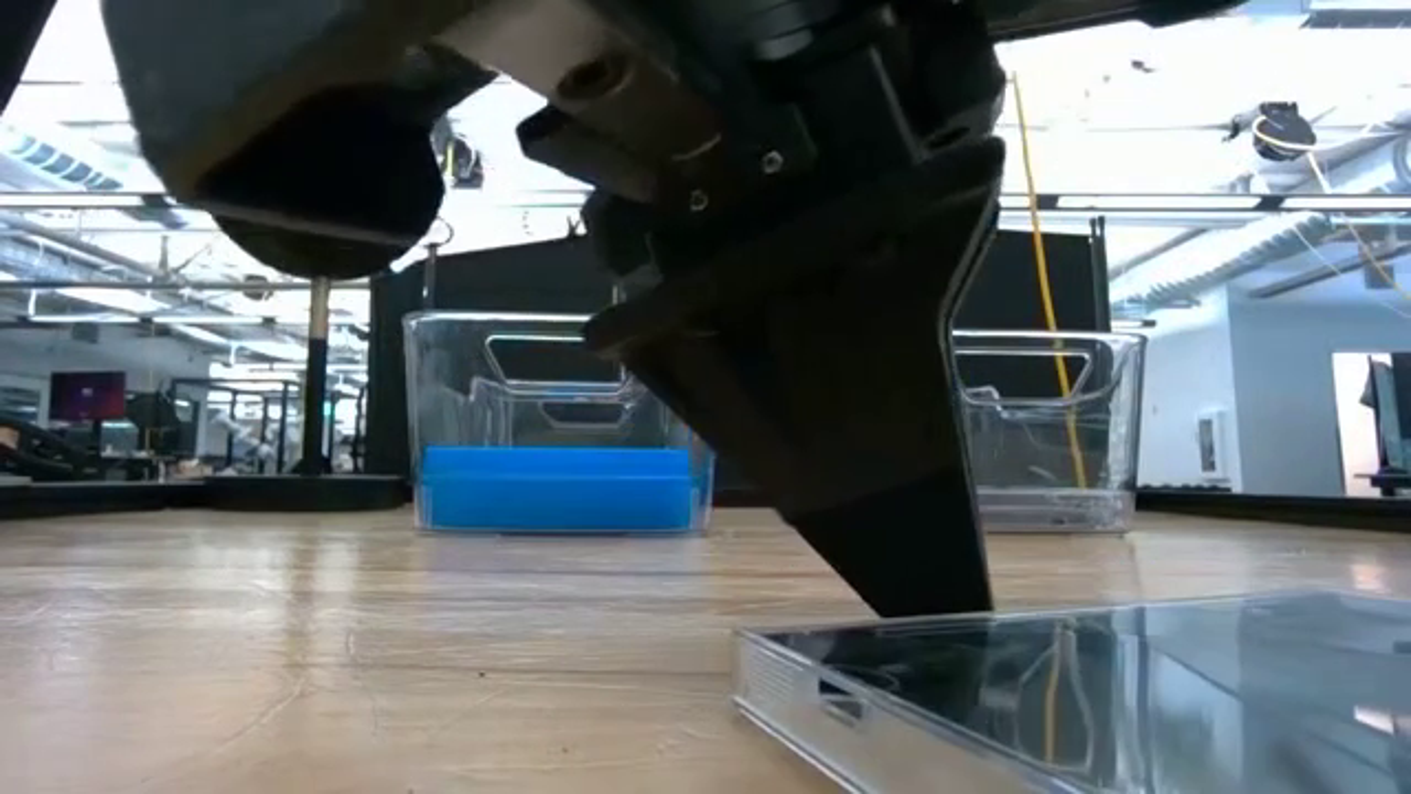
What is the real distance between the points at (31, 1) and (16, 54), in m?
0.026
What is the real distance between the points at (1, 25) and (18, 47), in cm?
1.0
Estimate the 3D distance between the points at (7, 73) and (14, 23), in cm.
2.5
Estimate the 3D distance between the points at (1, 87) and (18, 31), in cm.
2.9
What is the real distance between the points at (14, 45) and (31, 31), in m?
0.010
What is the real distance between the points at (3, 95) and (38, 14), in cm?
4.5
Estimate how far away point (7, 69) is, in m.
0.321
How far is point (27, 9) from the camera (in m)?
0.309
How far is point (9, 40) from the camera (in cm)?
31.4
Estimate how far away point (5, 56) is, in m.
0.317
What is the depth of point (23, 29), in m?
0.313
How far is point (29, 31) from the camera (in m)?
0.315
